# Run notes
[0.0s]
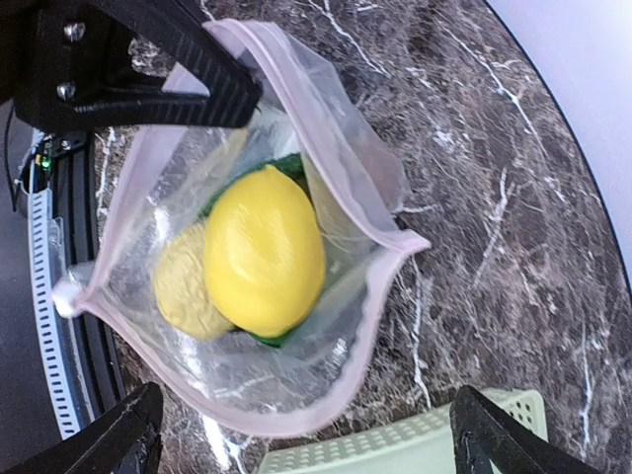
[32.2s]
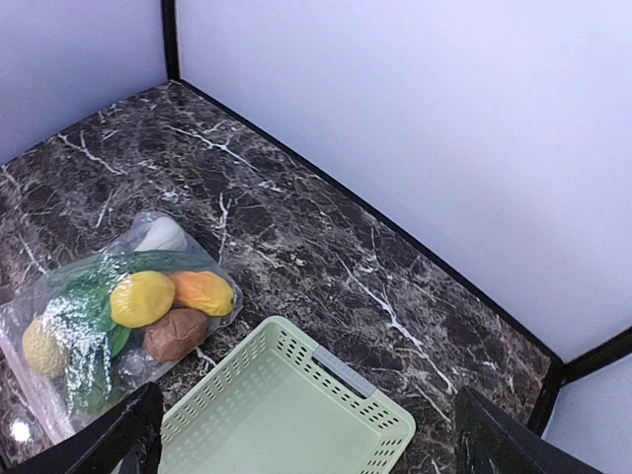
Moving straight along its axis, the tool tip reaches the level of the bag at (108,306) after 22 cm.
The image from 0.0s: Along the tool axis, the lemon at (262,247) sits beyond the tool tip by 8 cm.
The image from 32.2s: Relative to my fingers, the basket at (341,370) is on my right.
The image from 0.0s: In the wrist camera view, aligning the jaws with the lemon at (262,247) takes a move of 2 cm to the left and 1 cm up.
